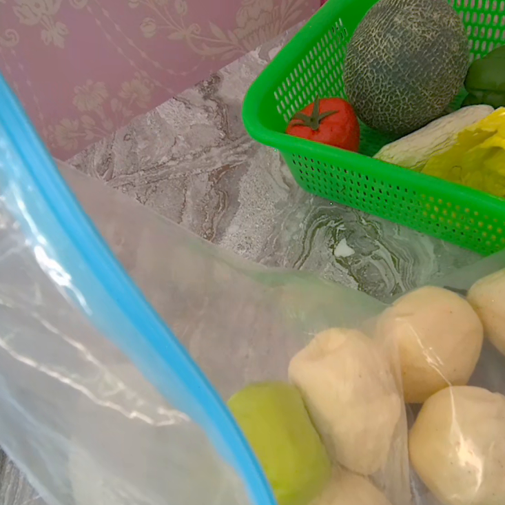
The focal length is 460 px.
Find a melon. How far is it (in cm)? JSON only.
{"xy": [404, 67], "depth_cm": 41.6}
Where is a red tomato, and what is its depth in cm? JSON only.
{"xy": [326, 121], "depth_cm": 45.0}
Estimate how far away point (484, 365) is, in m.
0.36
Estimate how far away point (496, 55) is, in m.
0.45
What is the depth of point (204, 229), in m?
0.52
